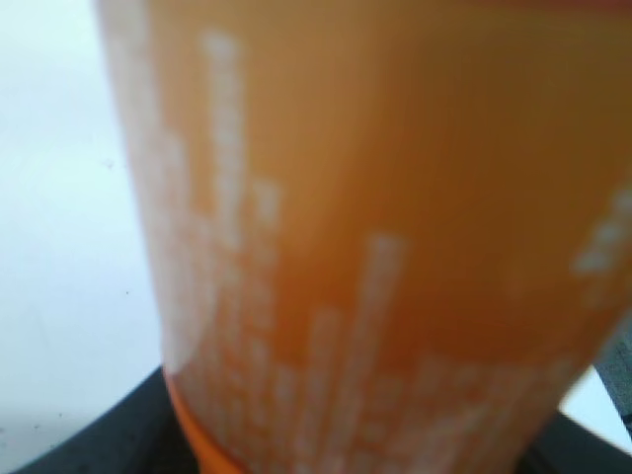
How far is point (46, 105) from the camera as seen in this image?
0.247 m

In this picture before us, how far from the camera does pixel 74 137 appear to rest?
238 millimetres

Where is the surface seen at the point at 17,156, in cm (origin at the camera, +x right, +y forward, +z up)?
(-13.6, 22.0, 3.0)

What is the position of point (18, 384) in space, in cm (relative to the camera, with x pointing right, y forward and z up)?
(-9.8, 15.9, -5.2)

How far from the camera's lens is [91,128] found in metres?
0.246

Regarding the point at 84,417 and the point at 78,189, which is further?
the point at 78,189

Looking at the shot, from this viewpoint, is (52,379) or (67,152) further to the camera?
(67,152)

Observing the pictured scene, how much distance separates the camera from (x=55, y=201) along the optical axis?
0.210m

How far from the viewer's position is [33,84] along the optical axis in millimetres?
255

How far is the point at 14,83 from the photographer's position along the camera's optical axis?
251 millimetres

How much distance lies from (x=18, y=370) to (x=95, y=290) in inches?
1.45

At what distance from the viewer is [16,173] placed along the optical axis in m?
0.214

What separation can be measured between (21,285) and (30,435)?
0.057 m

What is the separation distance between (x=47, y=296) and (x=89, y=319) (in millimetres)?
18

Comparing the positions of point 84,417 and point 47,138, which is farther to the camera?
point 47,138

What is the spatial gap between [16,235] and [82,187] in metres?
0.035

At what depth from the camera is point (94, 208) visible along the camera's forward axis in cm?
21.2
